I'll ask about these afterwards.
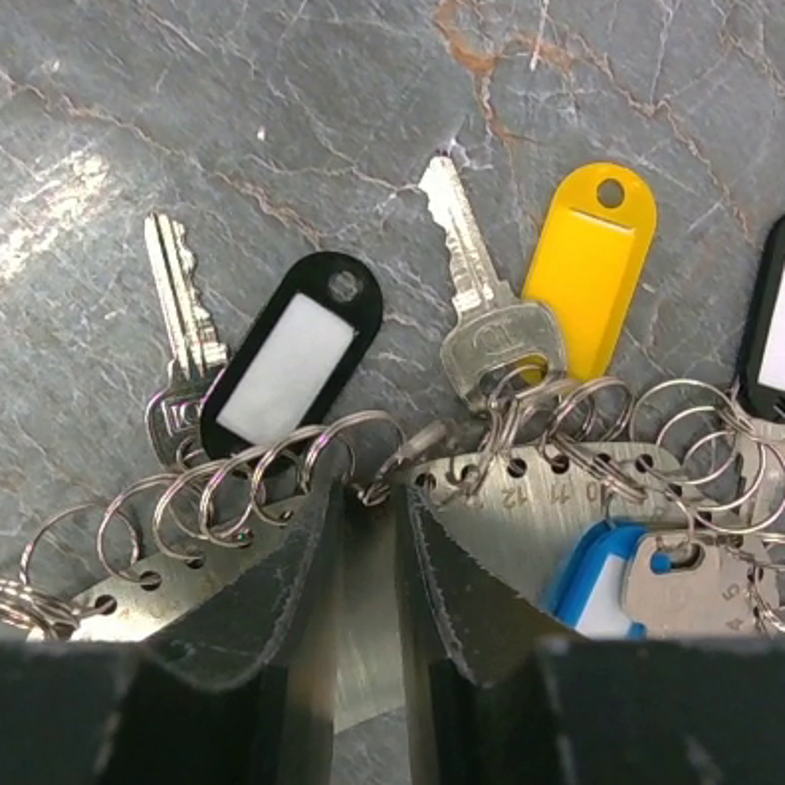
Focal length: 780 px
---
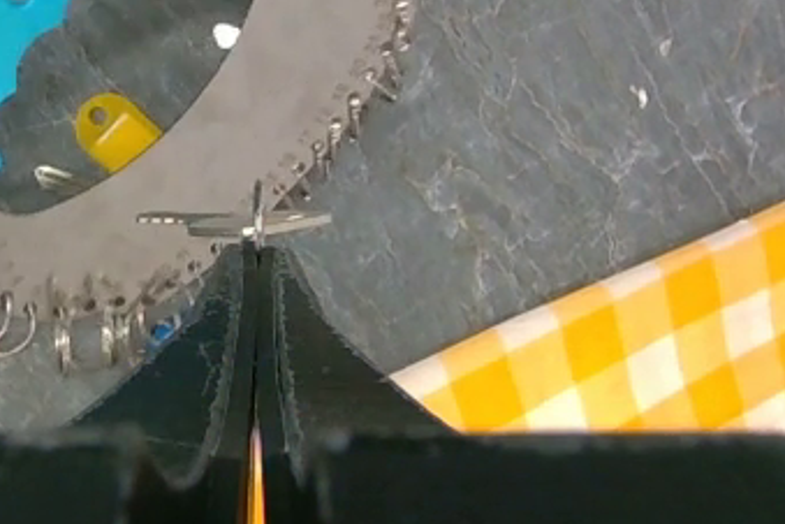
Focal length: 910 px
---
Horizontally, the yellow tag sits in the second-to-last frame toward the right.
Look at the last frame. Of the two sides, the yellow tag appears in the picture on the left.
